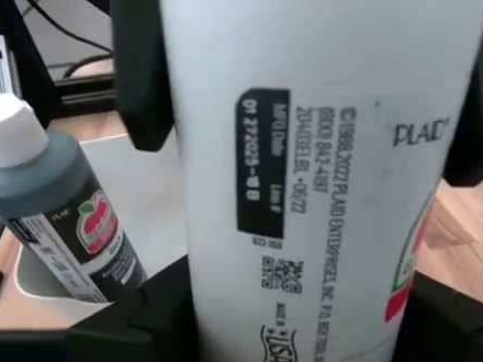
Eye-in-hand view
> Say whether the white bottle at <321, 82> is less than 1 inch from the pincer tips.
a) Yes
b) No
b) No
